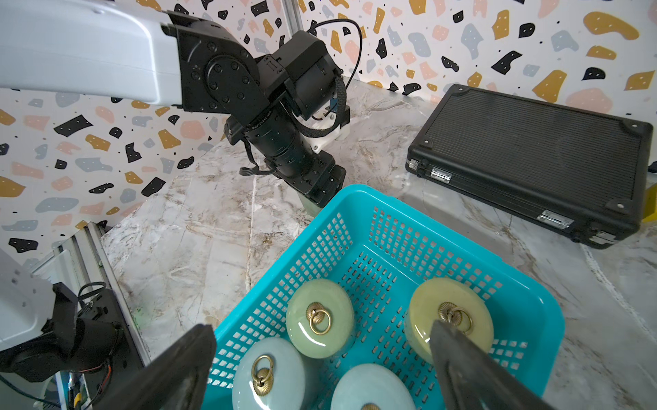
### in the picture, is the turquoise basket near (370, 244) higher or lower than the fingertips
higher

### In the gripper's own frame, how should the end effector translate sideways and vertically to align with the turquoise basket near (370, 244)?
0.075 m to the right and 0.138 m down

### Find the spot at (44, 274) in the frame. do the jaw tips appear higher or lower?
lower

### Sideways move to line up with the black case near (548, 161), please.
0.337 m to the right

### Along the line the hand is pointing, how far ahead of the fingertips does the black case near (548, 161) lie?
0.277 m

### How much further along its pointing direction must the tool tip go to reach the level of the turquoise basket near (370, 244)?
0.251 m

